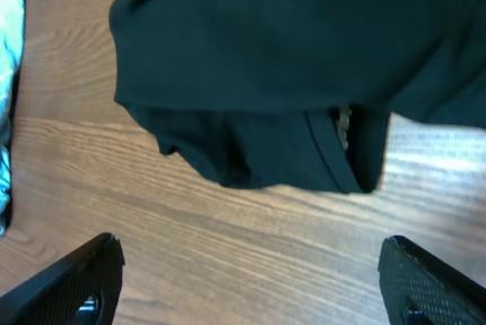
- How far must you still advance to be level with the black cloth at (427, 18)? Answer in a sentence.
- The forward distance from the fingertips along the approach axis to the black cloth is 122 mm.
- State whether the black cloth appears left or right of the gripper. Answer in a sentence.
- With respect to the fingers, the black cloth is located on the right.
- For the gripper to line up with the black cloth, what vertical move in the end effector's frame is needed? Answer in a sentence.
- In the end effector's frame, the black cloth's up/down displacement from the approach line is 40 mm up.
